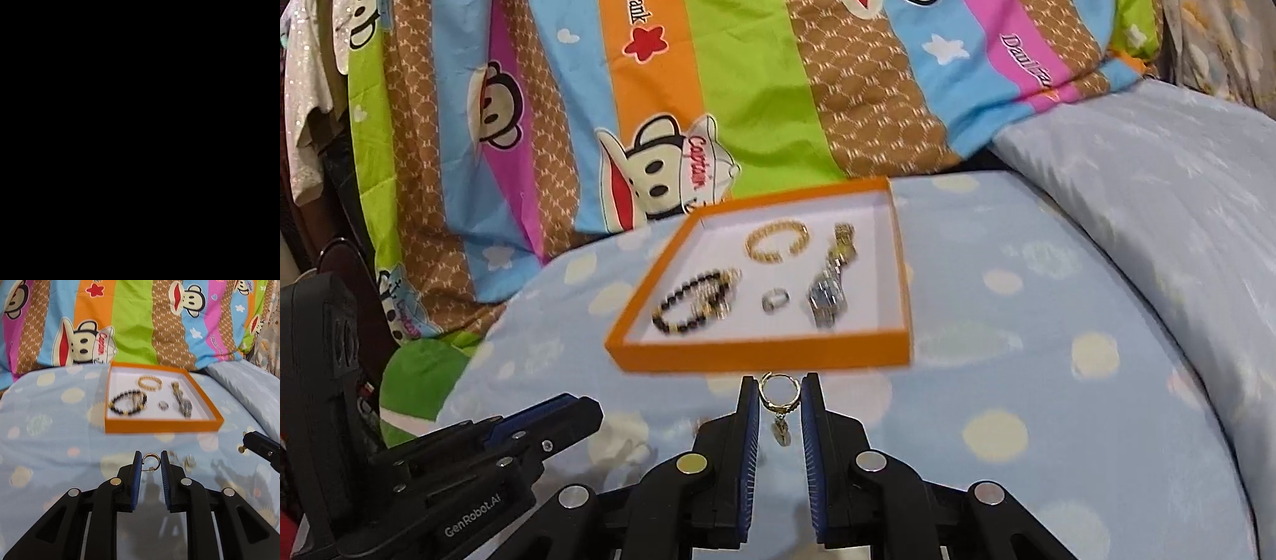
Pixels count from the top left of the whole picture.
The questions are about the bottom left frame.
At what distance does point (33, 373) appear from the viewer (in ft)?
0.975

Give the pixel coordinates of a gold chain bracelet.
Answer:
[150, 383]

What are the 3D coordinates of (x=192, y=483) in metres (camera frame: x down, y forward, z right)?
(0.038, 0.074, 0.030)

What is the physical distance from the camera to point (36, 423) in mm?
191

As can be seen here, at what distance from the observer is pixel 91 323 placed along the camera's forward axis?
1.172 ft

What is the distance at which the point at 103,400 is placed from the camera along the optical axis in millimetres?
257

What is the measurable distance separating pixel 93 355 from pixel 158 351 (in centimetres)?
21.4

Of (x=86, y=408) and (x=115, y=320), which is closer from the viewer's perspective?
(x=86, y=408)

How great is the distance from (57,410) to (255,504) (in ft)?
1.214

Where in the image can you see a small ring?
[163,406]

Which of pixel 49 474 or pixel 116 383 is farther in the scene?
pixel 116 383

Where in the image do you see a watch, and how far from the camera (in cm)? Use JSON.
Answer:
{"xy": [182, 403], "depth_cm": 26.2}

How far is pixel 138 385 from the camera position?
0.312 meters

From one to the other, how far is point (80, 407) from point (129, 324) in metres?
0.339

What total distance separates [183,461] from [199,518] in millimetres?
143

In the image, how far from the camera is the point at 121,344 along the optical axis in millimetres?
410

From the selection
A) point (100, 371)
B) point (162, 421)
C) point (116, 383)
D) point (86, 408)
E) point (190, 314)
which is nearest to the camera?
point (162, 421)

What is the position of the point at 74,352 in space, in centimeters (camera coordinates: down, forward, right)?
(-20.1, 35.7, -20.0)

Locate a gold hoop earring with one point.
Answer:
[150,457]

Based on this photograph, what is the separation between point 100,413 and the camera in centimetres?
23.0

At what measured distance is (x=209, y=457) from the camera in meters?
0.198

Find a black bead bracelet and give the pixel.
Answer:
(126, 405)

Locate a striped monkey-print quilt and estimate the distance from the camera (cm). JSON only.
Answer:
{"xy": [128, 316], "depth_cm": 38.1}
